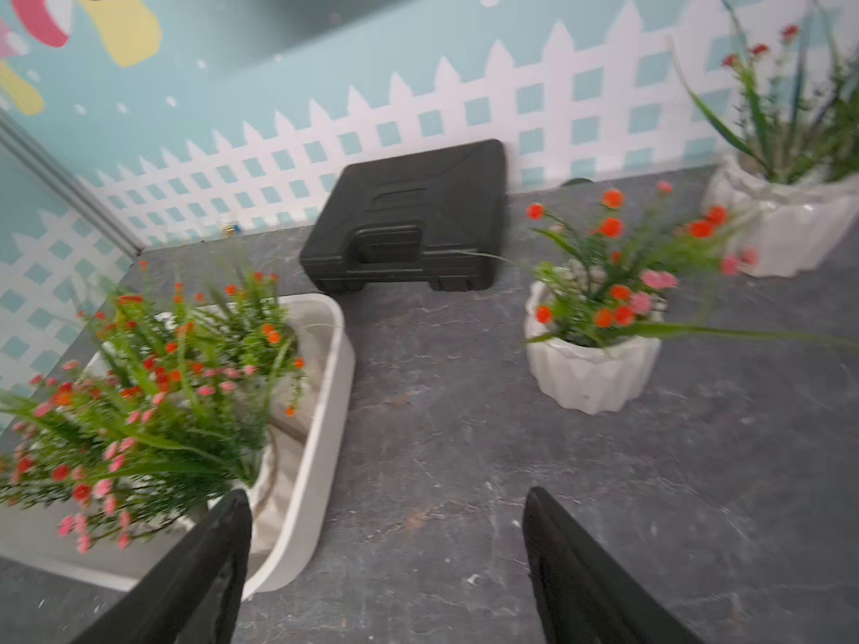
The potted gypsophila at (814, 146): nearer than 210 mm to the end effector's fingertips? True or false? false
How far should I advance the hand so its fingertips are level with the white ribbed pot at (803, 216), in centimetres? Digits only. 20.1
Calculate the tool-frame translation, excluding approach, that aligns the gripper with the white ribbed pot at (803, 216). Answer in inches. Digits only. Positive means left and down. (-11.7, -1.2)
